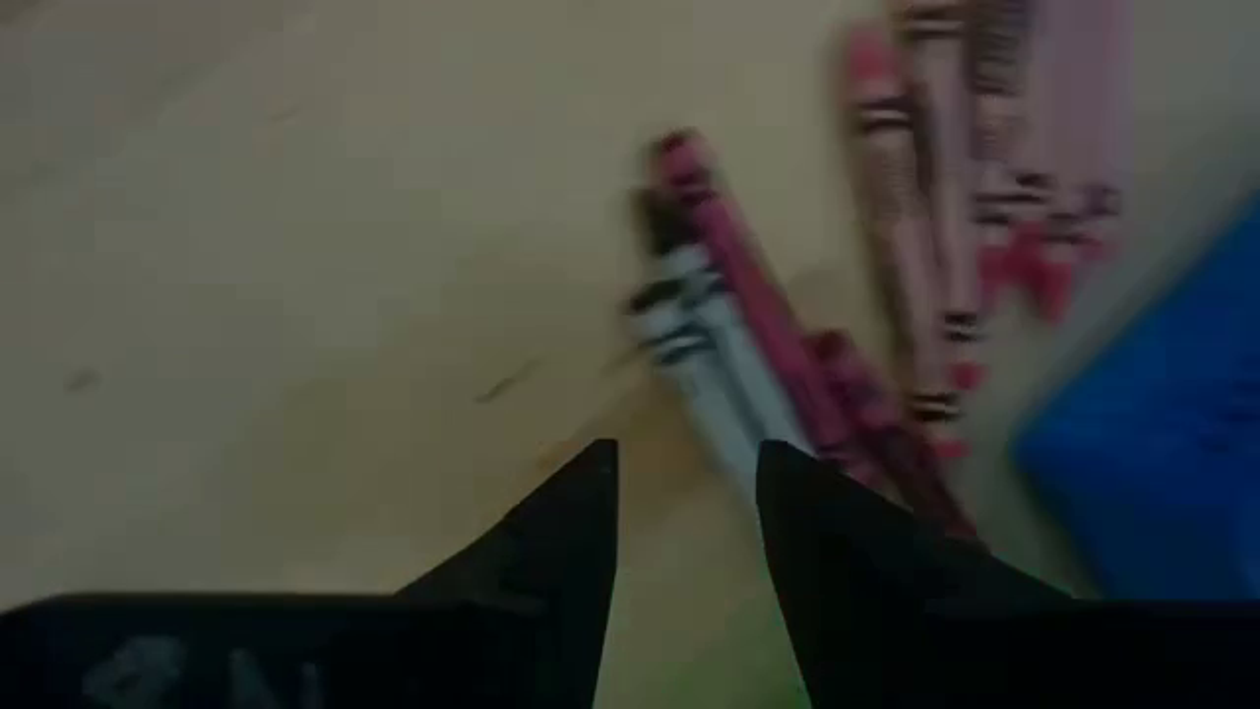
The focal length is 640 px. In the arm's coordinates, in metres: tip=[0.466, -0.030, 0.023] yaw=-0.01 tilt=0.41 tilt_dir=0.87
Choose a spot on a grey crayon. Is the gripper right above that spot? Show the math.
Grey crayon: pixel (701, 365)
Spot straight below the gripper: (659, 452)
Gap right in the picture ≈ 0.007 m
Gap up in the picture ≈ 0.018 m
Picture right, in the arm's axes = (cos(yaw), sin(yaw)) = (cos(-0.01), sin(-0.01)) = (1.000, -0.010)
Picture up, in the arm's axes = (-sin(yaw), cos(yaw)) = (0.010, 1.000)
Move = gap right · picture right + gap up · picture up = 0.007 · (1.000, -0.010) + 0.018 · (0.010, 1.000) = (0.007, 0.018) m
Target = tip + move = (0.466, -0.030) + (0.007, 0.018) = (0.473, -0.012) m
Distance to move = √(0.007² + 0.018²) = 0.019 m
Lined up (within 0.02 m)? 0.019 < 0.02, so yes
